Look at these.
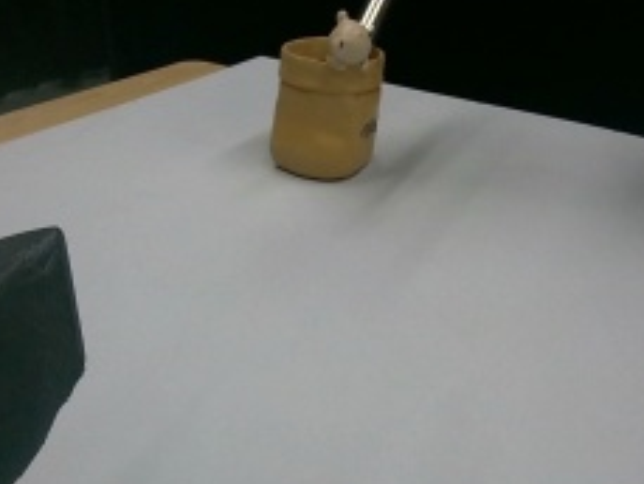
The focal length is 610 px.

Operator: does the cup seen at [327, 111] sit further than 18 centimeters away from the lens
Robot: Yes.
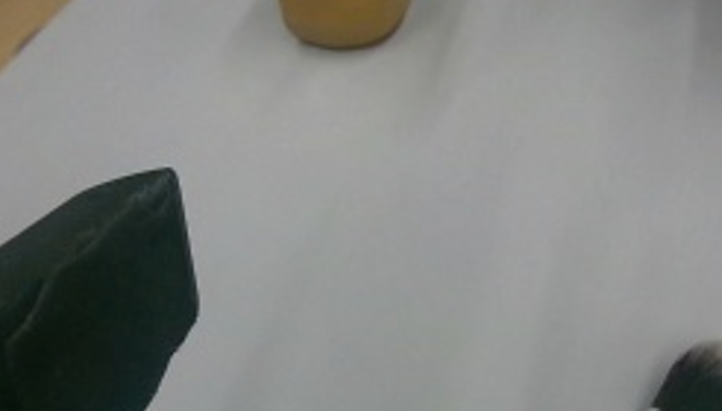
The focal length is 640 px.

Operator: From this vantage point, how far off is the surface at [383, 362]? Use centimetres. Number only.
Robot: 23.8
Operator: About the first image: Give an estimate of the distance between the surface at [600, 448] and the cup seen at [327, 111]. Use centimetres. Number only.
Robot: 26.1
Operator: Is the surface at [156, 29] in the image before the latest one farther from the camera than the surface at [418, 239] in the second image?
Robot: Yes.
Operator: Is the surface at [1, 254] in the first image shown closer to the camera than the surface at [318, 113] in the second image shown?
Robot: Yes.
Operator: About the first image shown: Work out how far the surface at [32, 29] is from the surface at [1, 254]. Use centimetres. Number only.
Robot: 270.8
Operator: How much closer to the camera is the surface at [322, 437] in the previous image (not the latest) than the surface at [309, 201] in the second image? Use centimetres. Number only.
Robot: 6.7
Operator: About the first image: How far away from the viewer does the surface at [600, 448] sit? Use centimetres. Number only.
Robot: 22.8
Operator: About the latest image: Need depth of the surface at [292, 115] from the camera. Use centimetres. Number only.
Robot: 33.1
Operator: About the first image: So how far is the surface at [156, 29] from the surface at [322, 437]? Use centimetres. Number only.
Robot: 134.0
